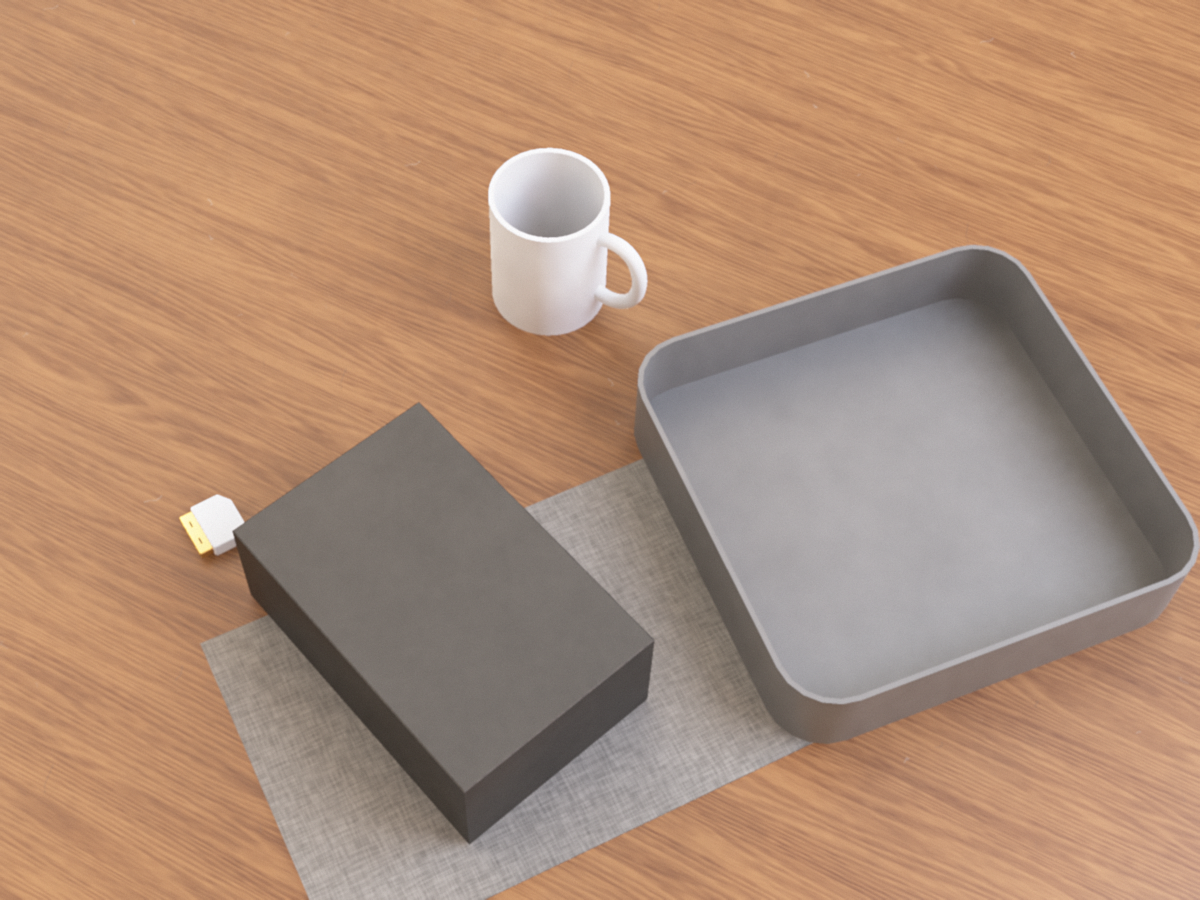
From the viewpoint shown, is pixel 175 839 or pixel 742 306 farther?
pixel 742 306

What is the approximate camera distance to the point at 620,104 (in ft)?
4.505

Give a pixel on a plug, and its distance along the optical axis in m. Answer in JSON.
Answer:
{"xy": [212, 525], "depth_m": 1.153}

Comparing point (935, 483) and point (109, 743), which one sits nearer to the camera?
point (109, 743)

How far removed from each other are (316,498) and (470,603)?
0.118 meters

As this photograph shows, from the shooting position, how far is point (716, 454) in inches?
47.31

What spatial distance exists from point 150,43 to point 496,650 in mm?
635

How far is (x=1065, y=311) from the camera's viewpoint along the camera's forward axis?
1.279 metres

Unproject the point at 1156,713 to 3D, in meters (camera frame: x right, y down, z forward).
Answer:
(0.347, 0.164, 1.115)

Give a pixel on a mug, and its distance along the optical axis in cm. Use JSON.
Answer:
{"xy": [554, 267], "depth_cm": 119.0}

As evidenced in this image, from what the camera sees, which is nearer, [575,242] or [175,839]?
[175,839]

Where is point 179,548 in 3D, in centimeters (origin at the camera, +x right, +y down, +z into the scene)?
(-27.2, 6.4, 115.7)

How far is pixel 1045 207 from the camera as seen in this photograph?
4.365 ft

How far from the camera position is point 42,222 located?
129.6cm

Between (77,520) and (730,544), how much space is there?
1.399 ft

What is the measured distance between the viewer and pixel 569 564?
1.061 metres

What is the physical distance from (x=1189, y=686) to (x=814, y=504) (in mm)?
262

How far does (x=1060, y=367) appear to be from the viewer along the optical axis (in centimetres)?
121.4

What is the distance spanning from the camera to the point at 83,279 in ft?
4.166
